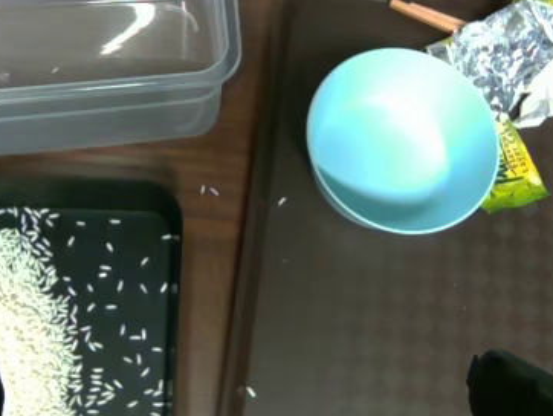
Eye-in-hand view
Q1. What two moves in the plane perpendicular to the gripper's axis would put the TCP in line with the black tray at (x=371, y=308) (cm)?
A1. The alignment correction needed for the black tray at (x=371, y=308) in the gripper frame is 8.7 centimetres right and 13.0 centimetres down.

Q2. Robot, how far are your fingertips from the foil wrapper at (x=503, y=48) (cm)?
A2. Distance is 32.0 centimetres.

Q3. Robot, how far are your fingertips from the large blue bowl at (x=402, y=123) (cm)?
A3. Distance is 29.1 centimetres.

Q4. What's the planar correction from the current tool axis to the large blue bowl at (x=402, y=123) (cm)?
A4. It's 11.5 centimetres right and 3.0 centimetres down in the gripper's frame.

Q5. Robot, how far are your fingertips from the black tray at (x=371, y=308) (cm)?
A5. Distance is 24.5 centimetres.

